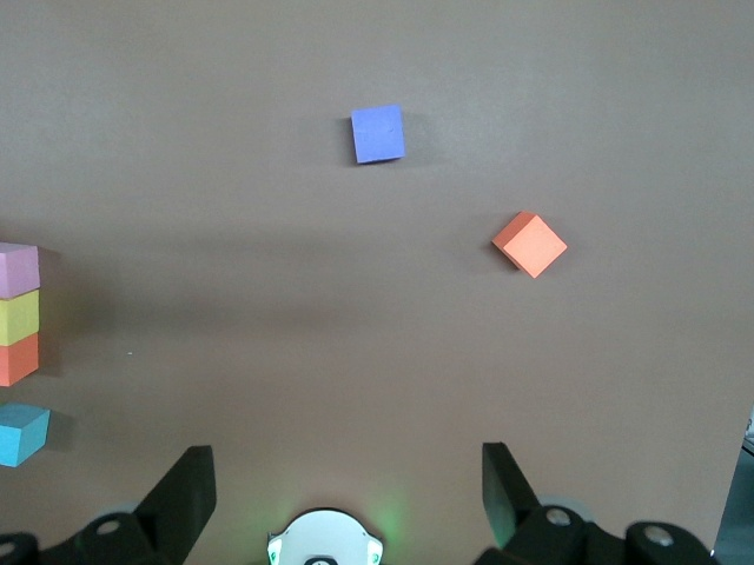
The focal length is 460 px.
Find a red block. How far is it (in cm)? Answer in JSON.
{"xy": [19, 358], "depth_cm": 62.0}
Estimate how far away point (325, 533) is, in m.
0.707
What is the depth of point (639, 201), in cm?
63.2
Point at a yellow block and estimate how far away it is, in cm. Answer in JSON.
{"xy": [19, 312], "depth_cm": 60.5}
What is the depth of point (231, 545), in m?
0.752
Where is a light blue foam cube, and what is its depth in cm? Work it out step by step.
Position in the image: (25, 423)
Endpoints: (25, 405), (25, 459)
Size in the image = 459 − 405 = 54 px
Actual size ≈ 7.7 cm
Depth = focal length × actual size ÷ size in the image = 460 × 7.7 ÷ 54 = 65.6 cm
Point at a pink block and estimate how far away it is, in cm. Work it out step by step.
Position in the image: (19, 259)
Endpoints: (20, 245), (20, 294)
Size in the image = 294 − 245 = 49 px
Actual size ≈ 6.5 cm
Depth = focal length × actual size ÷ size in the image = 460 × 6.5 ÷ 49 = 61.0 cm
